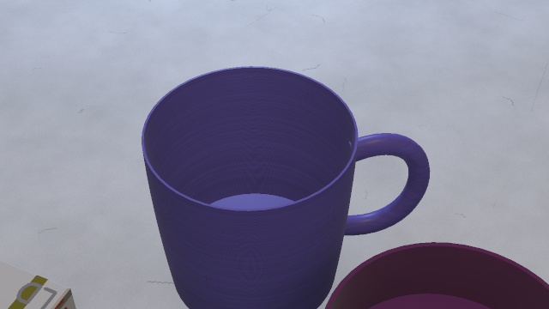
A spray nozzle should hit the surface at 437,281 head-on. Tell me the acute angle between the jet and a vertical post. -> approx. 88 deg
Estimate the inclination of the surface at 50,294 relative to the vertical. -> approx. 90 deg
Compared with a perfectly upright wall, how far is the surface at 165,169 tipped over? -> approx. 3 deg
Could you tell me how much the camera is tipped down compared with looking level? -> approx. 43 deg
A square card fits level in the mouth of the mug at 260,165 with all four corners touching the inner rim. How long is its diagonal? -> approx. 90 millimeters
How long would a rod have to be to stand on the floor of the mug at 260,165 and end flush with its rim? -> approx. 80 millimeters
